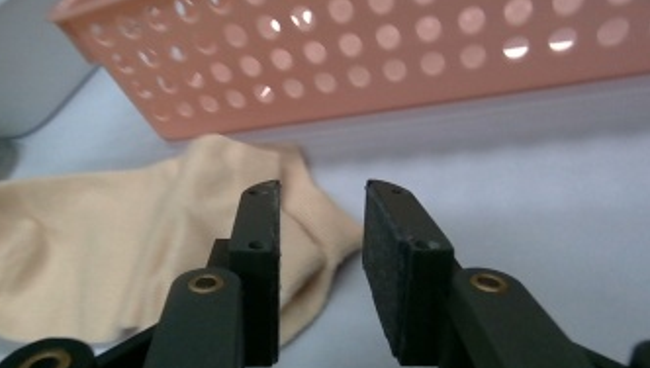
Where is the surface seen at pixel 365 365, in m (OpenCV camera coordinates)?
(0.011, 0.052, 0.123)

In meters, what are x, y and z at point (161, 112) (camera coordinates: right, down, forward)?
(-0.085, -0.037, 0.216)

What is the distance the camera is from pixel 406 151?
177 mm

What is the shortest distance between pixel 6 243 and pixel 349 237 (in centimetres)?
15.1

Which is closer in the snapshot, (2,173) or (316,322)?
(316,322)

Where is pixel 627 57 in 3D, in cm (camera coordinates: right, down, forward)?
(10.8, -4.5, 16.3)

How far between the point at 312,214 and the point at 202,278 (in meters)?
0.09

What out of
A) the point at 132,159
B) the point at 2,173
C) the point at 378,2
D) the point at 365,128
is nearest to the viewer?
the point at 378,2

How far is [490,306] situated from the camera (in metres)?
0.07

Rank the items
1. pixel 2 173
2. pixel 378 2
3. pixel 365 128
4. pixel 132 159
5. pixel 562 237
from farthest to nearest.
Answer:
pixel 2 173, pixel 132 159, pixel 365 128, pixel 378 2, pixel 562 237

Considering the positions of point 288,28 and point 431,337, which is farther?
point 288,28

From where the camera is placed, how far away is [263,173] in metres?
0.17

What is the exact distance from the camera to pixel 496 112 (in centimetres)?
17.8

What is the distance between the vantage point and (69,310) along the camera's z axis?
0.16 m

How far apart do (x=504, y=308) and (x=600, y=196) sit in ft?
0.32

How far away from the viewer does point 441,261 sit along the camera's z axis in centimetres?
7.3

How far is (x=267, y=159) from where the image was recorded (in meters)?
0.17

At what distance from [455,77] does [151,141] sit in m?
0.17

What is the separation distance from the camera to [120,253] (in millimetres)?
172

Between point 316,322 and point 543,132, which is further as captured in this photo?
point 543,132

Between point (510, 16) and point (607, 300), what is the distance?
9.8 centimetres

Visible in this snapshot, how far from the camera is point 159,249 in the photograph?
0.16 metres

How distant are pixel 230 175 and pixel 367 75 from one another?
2.79 inches
